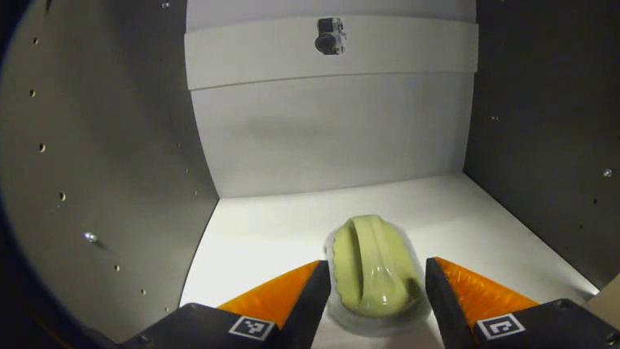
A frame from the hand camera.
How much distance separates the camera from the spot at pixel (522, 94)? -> 7.2 inches
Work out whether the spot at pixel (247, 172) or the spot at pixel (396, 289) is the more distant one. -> the spot at pixel (247, 172)
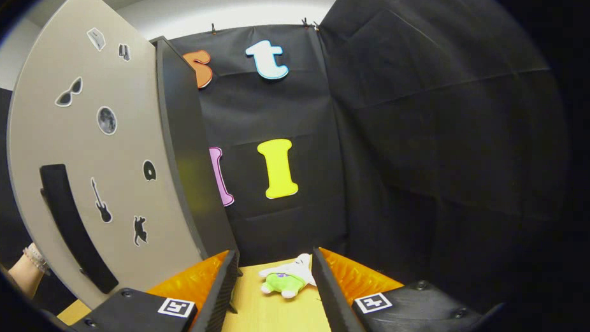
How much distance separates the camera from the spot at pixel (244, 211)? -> 20.2 inches
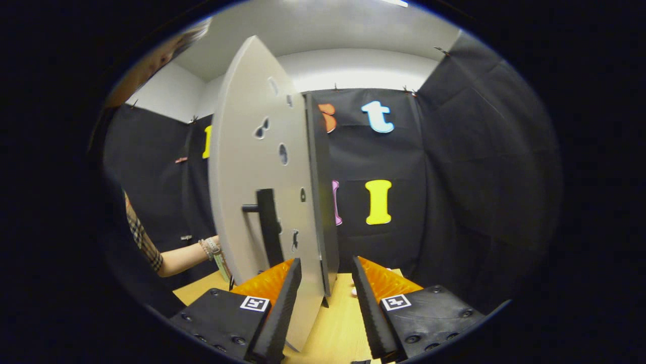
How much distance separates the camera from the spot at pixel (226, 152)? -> 3.2 inches
